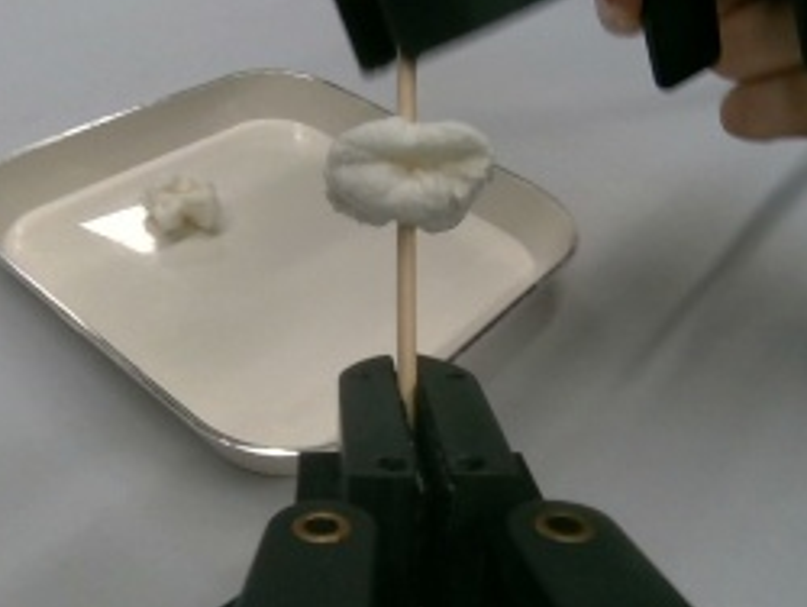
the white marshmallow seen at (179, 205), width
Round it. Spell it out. Two centimetres.
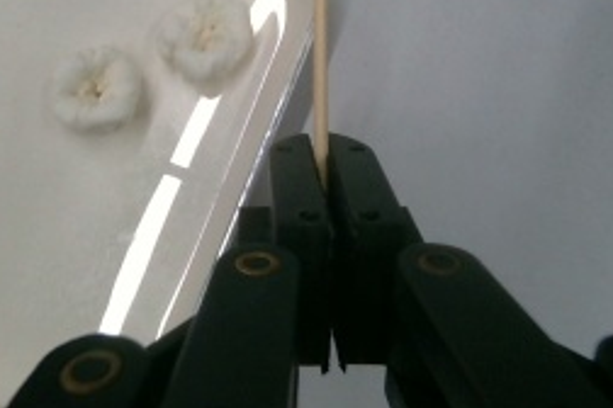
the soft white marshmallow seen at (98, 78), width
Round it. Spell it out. Two centimetres.
